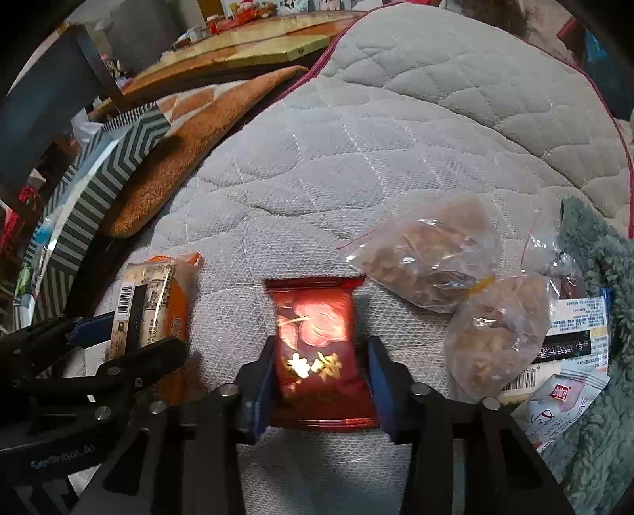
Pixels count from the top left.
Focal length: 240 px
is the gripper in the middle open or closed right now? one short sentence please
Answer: the gripper is open, with a red packet between its fingers.
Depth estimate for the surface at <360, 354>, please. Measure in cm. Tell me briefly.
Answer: 11.8 cm from the camera.
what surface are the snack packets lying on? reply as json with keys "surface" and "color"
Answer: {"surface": "quilted fabric padding", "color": "light grey"}
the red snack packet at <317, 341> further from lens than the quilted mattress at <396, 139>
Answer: No.
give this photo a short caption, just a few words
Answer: gripper reaching for a red snack packet
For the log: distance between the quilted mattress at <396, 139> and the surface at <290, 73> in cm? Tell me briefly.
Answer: Estimated: 20.2 cm.
